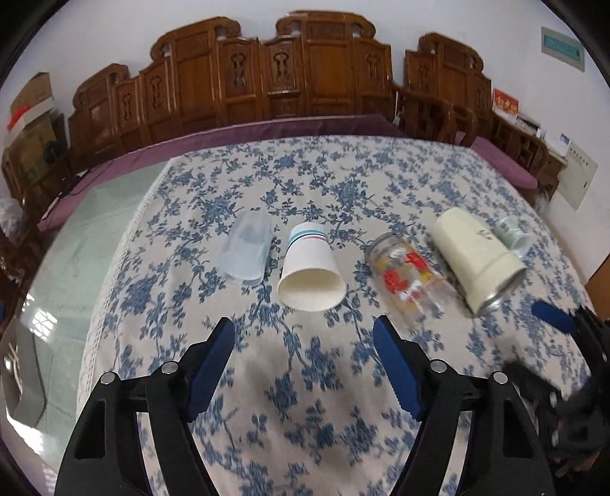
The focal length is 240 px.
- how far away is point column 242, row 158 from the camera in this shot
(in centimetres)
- 50.5 cm or so.
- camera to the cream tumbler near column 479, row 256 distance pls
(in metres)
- The depth is 0.217 m.
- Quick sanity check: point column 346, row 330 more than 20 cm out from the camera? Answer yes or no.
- yes
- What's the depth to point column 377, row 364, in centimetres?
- 21.6 cm.
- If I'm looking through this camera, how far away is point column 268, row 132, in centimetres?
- Depth: 91.2 cm.
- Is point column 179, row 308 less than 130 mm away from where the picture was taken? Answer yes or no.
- no
